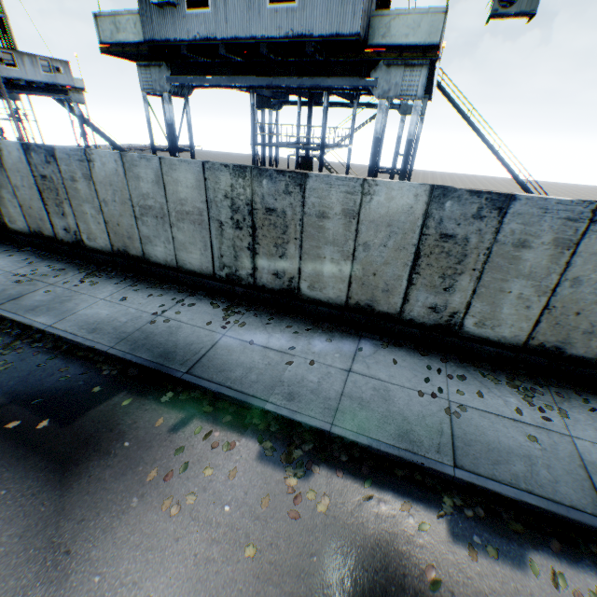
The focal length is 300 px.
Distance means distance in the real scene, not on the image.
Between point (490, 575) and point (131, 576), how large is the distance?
4.12 meters

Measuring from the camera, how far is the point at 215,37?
8719mm

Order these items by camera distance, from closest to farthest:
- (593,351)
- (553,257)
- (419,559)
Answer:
(419,559) → (553,257) → (593,351)

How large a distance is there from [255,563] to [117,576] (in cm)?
152

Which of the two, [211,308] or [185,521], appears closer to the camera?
[185,521]

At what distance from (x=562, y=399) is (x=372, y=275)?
4.25 metres

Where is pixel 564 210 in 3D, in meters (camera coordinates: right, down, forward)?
(4.34, -1.44, 4.86)

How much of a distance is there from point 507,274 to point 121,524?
23.6ft

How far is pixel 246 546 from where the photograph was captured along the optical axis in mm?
3621

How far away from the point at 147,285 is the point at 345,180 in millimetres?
6318

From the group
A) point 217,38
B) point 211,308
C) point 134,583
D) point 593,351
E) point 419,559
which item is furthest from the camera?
point 217,38

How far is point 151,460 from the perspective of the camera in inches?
176

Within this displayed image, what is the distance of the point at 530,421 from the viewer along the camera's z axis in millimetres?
5199

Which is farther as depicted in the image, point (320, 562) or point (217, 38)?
point (217, 38)

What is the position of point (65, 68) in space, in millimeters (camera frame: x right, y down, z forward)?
(-20187, -19944, 25891)

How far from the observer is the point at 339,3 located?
7.40 m

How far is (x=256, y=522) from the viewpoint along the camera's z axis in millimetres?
3838

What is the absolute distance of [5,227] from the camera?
1064cm

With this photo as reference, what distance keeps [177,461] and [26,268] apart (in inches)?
348

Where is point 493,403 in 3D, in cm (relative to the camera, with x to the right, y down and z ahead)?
(361, 194, 551)

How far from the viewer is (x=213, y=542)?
3.64m

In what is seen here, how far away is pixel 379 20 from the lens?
8242mm
